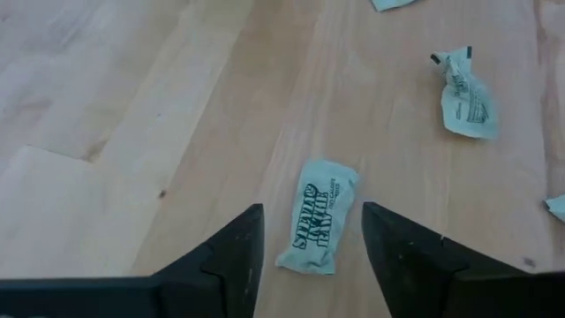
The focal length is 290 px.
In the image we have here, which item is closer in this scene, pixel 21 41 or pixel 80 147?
pixel 80 147

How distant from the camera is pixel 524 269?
0.127m

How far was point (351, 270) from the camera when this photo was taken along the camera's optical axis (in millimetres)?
129

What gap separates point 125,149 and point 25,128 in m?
0.067

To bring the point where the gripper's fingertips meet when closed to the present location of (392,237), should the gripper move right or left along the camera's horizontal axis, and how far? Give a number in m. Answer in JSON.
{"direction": "right", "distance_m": 0.021}

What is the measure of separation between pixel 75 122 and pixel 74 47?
0.064m

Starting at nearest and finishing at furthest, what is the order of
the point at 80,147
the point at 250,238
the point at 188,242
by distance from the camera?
the point at 250,238, the point at 188,242, the point at 80,147

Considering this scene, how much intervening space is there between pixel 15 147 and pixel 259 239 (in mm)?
166

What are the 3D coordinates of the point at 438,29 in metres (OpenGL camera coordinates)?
(0.102, 0.088, -0.188)

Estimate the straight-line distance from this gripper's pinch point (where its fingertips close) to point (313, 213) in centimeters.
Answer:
2.6

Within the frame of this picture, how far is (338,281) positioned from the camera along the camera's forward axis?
0.419 ft

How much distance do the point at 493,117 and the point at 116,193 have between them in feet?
0.685

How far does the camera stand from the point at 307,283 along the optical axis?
0.419ft

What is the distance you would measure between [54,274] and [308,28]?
19.8 cm

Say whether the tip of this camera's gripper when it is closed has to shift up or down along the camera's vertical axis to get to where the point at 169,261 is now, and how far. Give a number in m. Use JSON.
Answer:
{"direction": "down", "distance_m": 0.028}

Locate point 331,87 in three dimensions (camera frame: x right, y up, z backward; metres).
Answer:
(0.028, 0.045, -0.172)

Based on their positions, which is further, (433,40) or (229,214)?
(433,40)

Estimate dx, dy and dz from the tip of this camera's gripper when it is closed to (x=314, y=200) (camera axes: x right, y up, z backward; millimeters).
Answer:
(4, 1, -28)

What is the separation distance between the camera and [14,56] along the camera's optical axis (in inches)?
7.53

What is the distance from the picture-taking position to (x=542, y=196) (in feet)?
0.459

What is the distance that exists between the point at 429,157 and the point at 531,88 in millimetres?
81

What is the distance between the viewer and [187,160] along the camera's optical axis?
15.5 cm

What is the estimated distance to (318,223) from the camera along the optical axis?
13.2cm

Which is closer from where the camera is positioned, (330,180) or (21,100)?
(330,180)

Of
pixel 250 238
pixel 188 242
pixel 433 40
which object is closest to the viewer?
pixel 250 238

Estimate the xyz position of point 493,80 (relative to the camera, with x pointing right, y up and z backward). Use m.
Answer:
(0.125, 0.049, -0.169)

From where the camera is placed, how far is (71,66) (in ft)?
0.611
